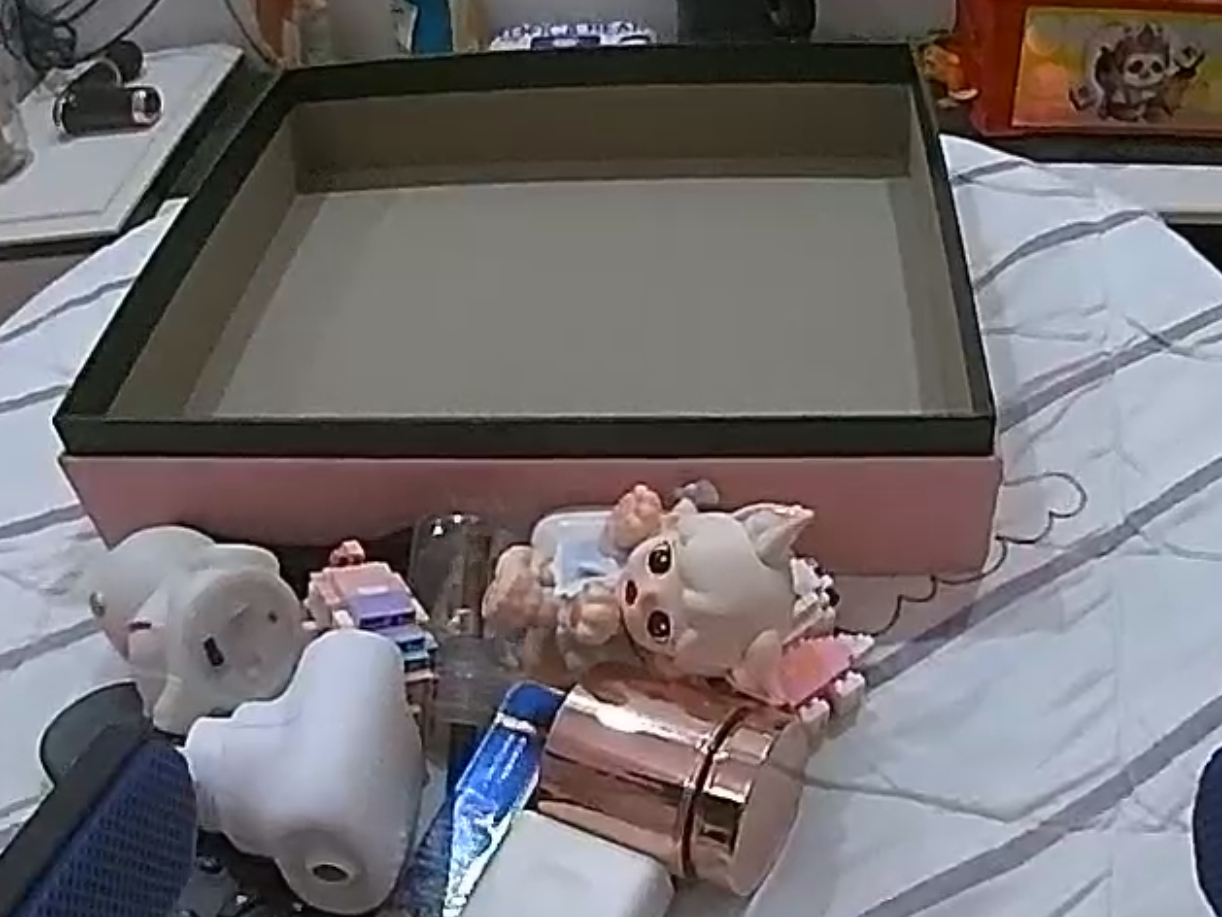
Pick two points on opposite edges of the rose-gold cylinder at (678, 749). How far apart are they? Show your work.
Real span ~ 4.1 cm
Edge pixels: (645, 853), (699, 685)
Apparent span = sqrt((699 - 645)**2 + (853 - 685)**2) = 176 px
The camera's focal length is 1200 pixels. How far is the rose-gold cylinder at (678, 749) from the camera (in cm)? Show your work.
Distance from the camera = focal length * real span / apparent span = 1200 * 4.1 / 176 = 28.0 cm
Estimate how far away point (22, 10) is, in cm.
124.0
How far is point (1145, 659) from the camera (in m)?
0.31
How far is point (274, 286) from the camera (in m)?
0.46
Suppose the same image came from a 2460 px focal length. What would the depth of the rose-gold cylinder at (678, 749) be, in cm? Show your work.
Distance from the camera = focal length * real span / apparent span = 2460 * 4.1 / 176 = 57.3 cm
